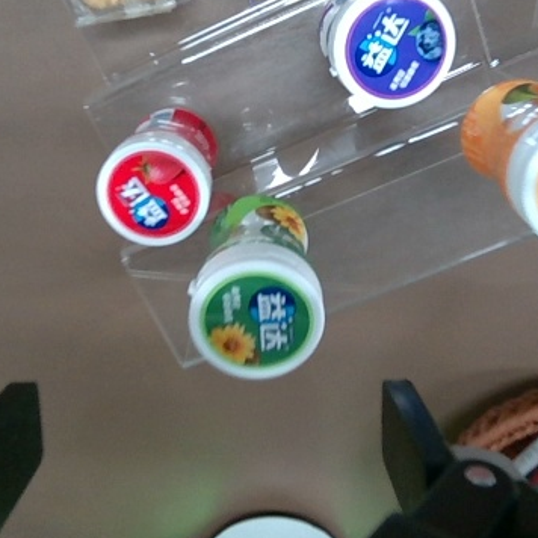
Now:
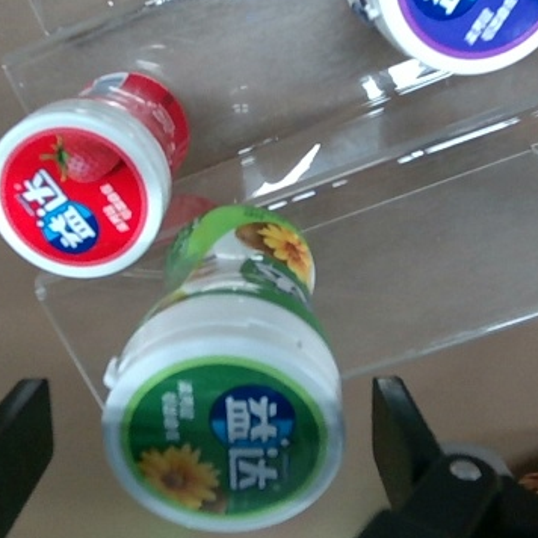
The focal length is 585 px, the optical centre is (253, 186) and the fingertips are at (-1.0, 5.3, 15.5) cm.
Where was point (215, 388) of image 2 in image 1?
[251, 289]
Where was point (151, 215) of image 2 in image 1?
[202, 202]
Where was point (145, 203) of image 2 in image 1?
[198, 195]
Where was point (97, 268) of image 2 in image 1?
[168, 238]
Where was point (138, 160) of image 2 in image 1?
[193, 169]
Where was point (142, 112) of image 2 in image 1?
[188, 136]
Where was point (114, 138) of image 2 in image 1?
[178, 155]
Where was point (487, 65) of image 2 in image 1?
[404, 102]
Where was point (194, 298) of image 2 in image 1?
[234, 245]
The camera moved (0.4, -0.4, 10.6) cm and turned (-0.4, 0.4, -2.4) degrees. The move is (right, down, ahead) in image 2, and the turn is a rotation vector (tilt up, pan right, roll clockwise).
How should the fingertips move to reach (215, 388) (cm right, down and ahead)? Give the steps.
Same point in image 1: (251, 289)
Lens distortion: small
Corrected for the turn = (251, 289) rotated by (0.4, -0.4, 2.4) degrees = (243, 285)
Shift in y = 285 - 388 = -103 px
Pixels from centre = 285 - 186 = 99 px
Depth = (focal length * move down - pixels from centre * move ahead) / shift = (585 * (-0.4) - 99 * 10.6) / (-103) = (-234 - 1049.4) / (-103) = -1283.4 / (-103) = 12.5 cm
Right of the camera = (x - centre x) * depth / focal length = (215 - 253) * 12.5 / 585 = -0.8 cm
Down from the camera = (y - centre y) * depth / focal length = (388 - 186) * 12.5 / 585 = 4.3 cm
Offset = (right, down, depth) - fingertips = (-0.8, 4.3, 12.5) - (-1.0, 5.3, 15.5) = (0.2, -1.0, -3.0) cm
Between the fingers? maybe
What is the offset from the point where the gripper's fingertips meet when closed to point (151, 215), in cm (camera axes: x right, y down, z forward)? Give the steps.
Same point in image 1: (202, 202)
Lens distortion: small
Corrected for the turn = (202, 202) rotated by (0.4, -0.4, 2.4) degrees = (197, 196)
Shift in x = 197 - 151 = 46 px
Pixels from centre = 197 - 253 = -56 px
Depth = (focal length * move right - pixels from centre * move ahead) / shift = (585 * 0.4 - (-56) * 10.6) / 46 = (234 - (-593.6)) / 46 = 827.6 / 46 = 18.0 cm
Right of the camera = (x - centre x) * depth / focal length = (151 - 253) * 18.0 / 585 = -3.1 cm
Down from the camera = (y - centre y) * depth / focal length = (215 - 186) * 18.0 / 585 = 0.9 cm
Offset = (right, down, depth) - fingertips = (-3.1, 0.9, 18.0) - (-1.0, 5.3, 15.5) = (-2.1, -4.4, 2.5) cm
Between the fingers? no
